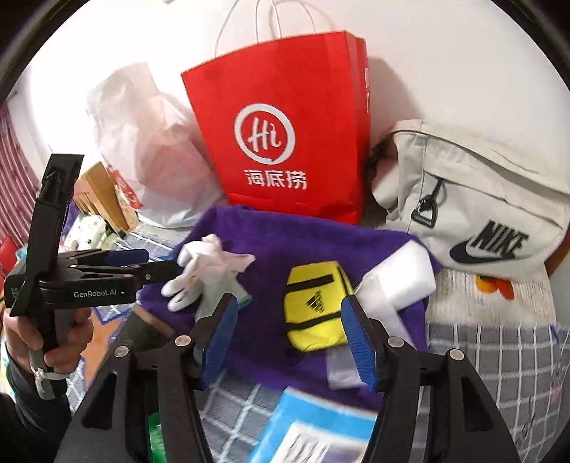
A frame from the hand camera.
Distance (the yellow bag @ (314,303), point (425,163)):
20.6 centimetres
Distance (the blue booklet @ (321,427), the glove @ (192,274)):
20.8 centimetres
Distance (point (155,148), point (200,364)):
33.9 centimetres
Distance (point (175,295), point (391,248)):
29.2 centimetres
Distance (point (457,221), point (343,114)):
17.8 centimetres
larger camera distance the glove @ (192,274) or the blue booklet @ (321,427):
the glove
